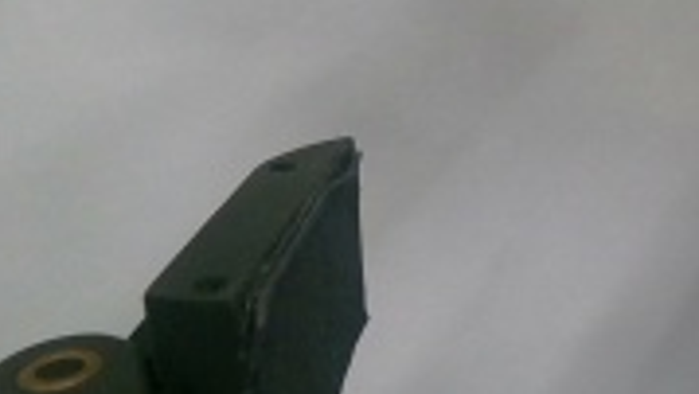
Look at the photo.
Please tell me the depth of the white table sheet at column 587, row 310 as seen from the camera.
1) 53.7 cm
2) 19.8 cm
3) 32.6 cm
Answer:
2
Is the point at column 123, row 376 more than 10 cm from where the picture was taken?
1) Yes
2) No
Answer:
2
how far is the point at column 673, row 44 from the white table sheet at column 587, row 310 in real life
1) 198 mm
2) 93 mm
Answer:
2
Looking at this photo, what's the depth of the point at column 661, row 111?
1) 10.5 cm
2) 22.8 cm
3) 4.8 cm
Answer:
2
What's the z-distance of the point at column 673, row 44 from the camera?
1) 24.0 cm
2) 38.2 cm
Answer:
1
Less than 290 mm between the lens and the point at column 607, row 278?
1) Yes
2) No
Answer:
1
